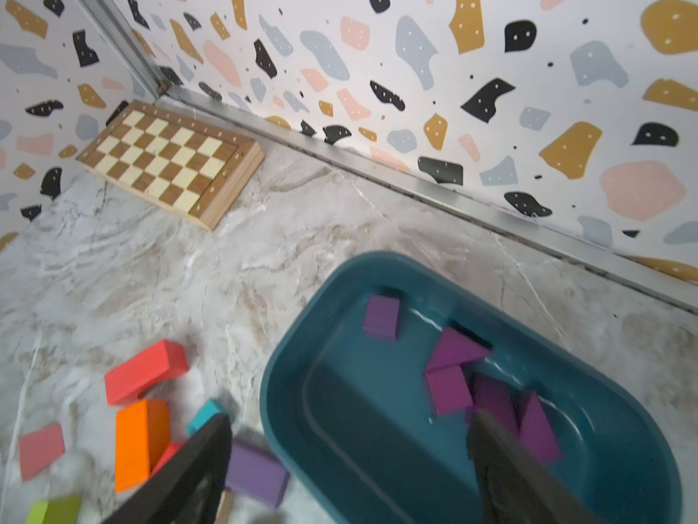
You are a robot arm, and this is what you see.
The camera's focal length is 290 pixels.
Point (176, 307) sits 32.9 cm from the camera.
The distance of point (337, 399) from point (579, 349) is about 21.6 cm.
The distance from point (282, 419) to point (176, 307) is 18.8 cm.
